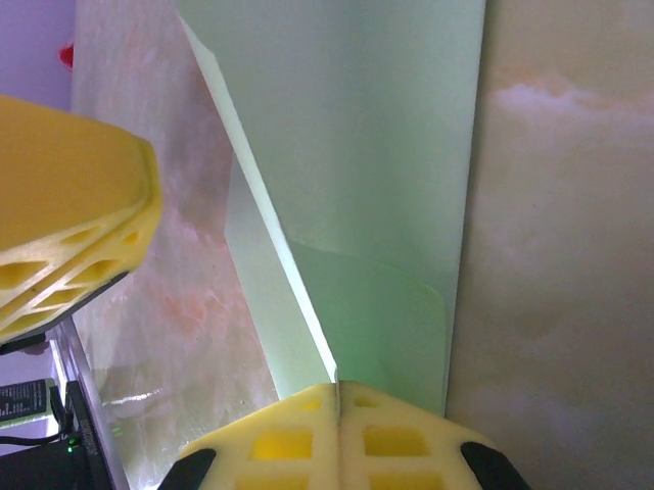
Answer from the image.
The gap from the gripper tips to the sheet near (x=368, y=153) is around 6 centimeters.
